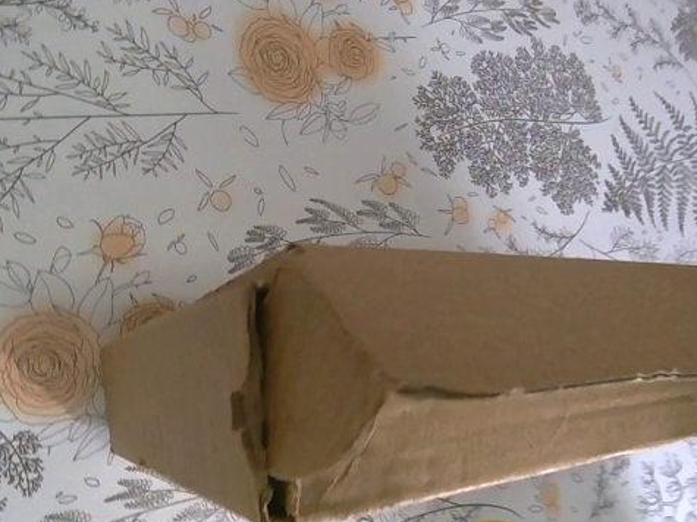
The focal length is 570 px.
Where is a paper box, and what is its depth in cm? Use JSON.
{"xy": [470, 359], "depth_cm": 7.6}
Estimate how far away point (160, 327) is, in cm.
13.9
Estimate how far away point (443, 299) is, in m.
0.090
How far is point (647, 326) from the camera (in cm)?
10.9
